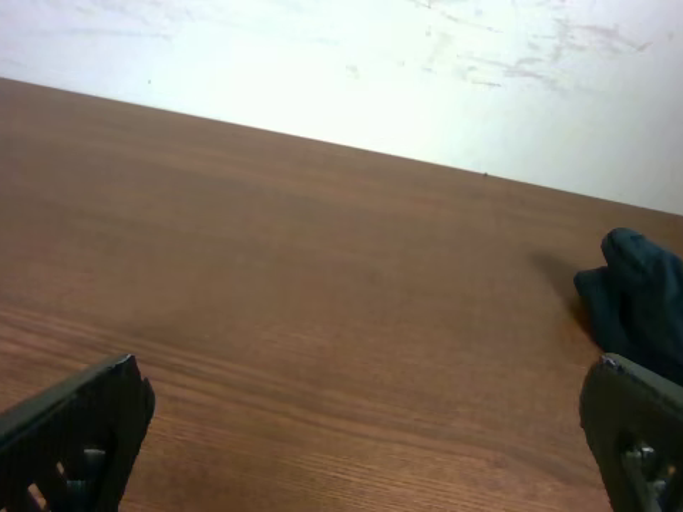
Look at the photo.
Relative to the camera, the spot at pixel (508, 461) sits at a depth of 274 millimeters.
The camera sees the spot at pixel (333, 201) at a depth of 500 millimeters.
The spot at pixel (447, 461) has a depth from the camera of 270 millimeters.
